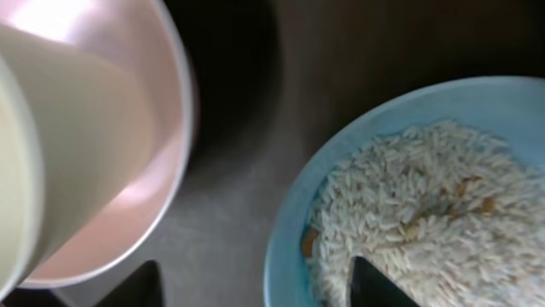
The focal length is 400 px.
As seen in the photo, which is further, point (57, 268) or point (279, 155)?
point (279, 155)

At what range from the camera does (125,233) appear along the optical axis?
0.14m

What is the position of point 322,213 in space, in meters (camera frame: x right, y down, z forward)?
(0.019, 0.023, 0.157)

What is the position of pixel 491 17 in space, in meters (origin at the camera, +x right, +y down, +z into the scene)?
(0.079, -0.049, 0.147)

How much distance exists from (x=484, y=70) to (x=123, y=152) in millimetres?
132

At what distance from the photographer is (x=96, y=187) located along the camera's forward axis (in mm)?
113

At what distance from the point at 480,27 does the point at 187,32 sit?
0.11 m

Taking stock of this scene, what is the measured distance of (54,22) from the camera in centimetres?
15.3

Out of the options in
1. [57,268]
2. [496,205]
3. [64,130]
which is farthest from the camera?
[496,205]

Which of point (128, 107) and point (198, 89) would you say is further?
point (198, 89)

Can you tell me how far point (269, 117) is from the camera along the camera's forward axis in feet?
0.53

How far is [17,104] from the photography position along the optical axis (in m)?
0.08

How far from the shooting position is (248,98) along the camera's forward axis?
0.528ft

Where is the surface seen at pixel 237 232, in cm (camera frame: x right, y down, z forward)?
(-1.5, 3.4, 17.1)

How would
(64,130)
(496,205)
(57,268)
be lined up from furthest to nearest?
(496,205) → (57,268) → (64,130)

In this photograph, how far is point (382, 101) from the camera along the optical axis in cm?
15.6

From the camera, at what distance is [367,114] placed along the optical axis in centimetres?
14.4

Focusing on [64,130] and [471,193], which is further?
[471,193]

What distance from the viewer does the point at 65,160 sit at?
93 mm

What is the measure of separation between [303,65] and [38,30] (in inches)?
4.25

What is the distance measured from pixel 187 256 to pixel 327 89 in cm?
9.4

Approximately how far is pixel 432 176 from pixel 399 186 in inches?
0.51

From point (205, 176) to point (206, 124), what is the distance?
2.2 centimetres
